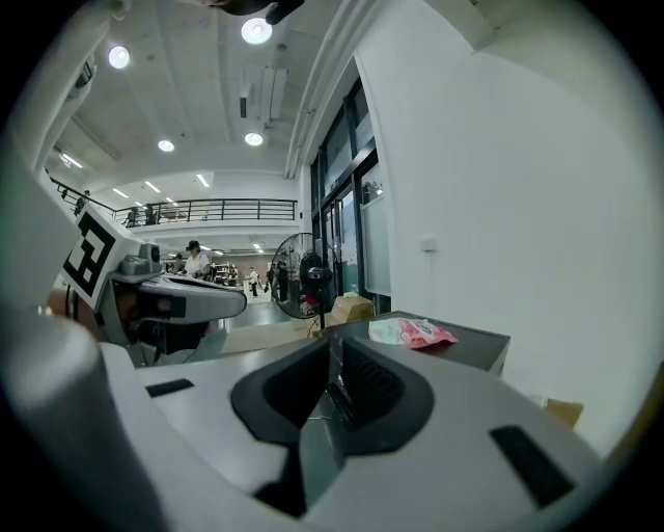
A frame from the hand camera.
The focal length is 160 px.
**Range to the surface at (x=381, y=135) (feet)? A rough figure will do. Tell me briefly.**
Close to 4 feet.

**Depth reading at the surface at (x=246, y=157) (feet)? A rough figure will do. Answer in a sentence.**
The camera is 14 feet from the surface at (x=246, y=157).

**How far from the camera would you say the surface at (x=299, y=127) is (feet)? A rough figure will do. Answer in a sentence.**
That's 11 feet.

